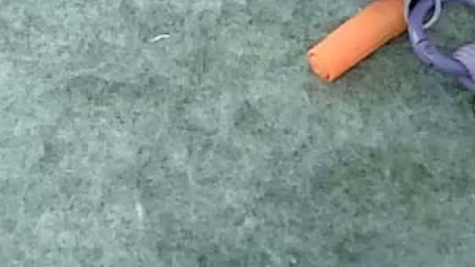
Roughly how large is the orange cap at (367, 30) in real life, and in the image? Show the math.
Actual size ≈ 2.5 cm
Edge pixels: (313, 68), (401, 7)
Size in pixels = √((401 − 313)² + (68 − 7)²) = 107 px
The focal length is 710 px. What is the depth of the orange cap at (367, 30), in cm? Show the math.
Depth = focal length × actual size / size in pixels = 710 × 2.5 / 107 = 16.6 cm
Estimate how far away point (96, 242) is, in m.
0.170
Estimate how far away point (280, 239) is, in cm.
16.9
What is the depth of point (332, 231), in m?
0.169
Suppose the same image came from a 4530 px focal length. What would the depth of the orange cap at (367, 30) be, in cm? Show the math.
Depth = focal length × actual size / size in pixels = 4530 × 2.5 / 107 = 105.8 cm
